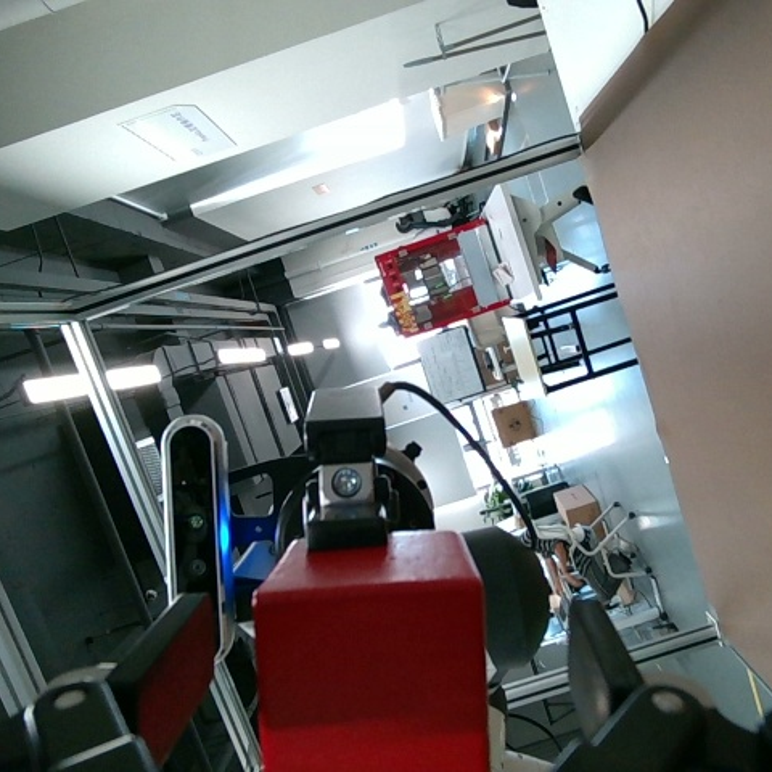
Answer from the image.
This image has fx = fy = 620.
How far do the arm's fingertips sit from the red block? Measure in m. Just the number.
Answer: 0.016
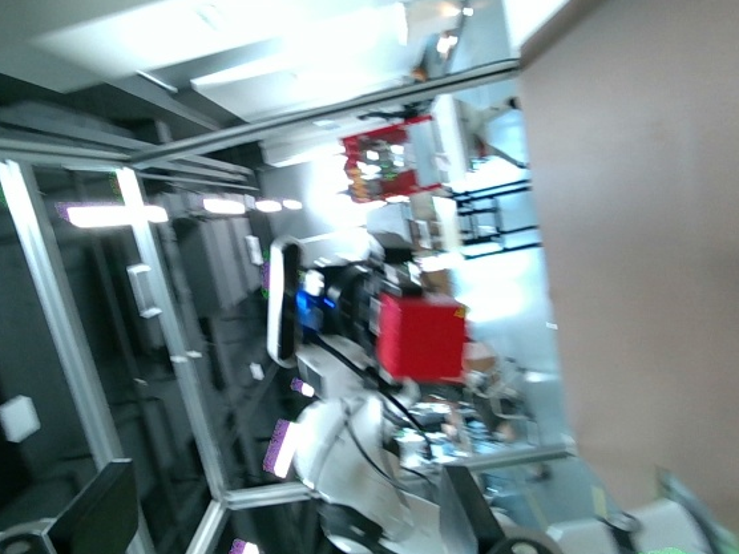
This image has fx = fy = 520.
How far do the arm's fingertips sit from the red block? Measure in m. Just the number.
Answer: 0.177
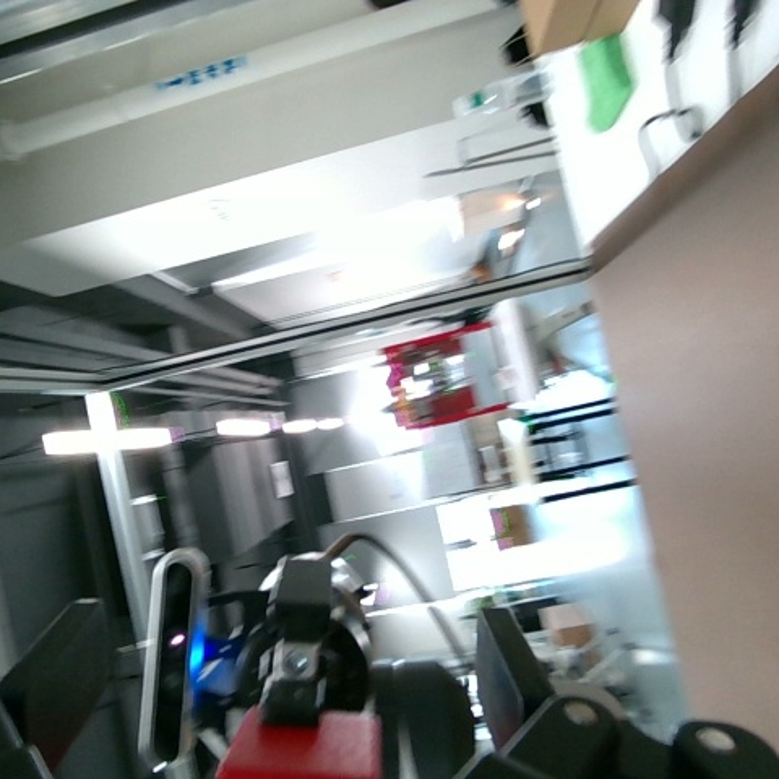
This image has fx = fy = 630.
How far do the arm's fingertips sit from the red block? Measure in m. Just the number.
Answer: 0.096
